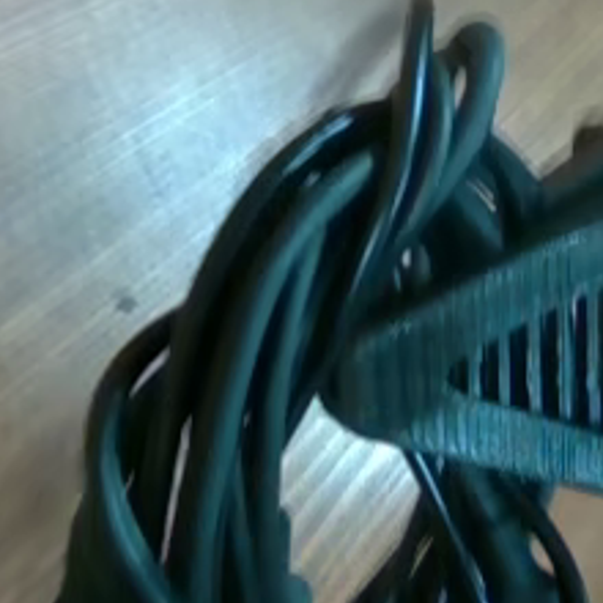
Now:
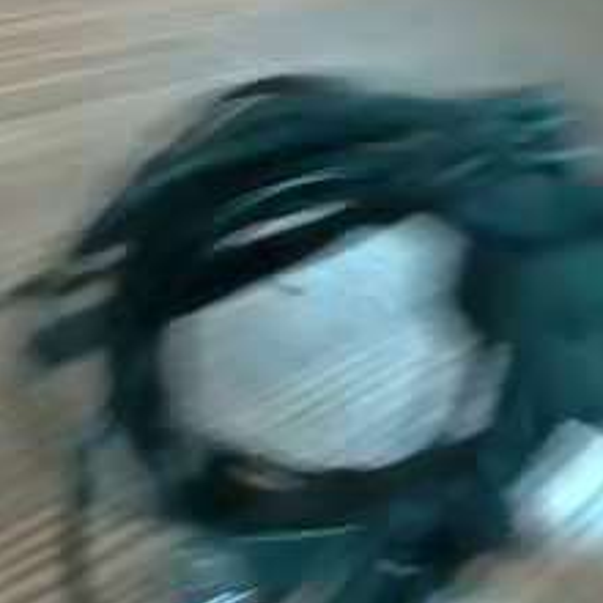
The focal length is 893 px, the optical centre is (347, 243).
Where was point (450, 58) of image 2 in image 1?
out of view
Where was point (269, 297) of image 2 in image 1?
[104, 318]
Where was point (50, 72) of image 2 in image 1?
out of view
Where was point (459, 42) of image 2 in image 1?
out of view
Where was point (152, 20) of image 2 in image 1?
out of view
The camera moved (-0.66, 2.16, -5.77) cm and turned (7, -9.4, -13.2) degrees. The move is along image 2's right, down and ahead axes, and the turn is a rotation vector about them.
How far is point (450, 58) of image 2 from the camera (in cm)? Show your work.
In image 1: out of view, so can't triangulate
Depth by eye ~ 38.3 cm
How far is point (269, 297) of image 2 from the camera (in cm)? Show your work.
In image 1: (104, 318)
Lens distortion: small
Without the rotation = (104, 318) rotated by (-7, 9.4, 13.2) degrees = (230, 384)
Shift in y = 384 - 297 = 87 px
Pixels from centre = 384 - 243 = 141 px
Depth = (focal length * move down - pixels from centre * move ahead) / shift = (893 * 2.16 - 141 * (-5.77)) / 87 = (1928.88 - (-813.57)) / 87 = 2742.45 / 87 = 31.5 cm
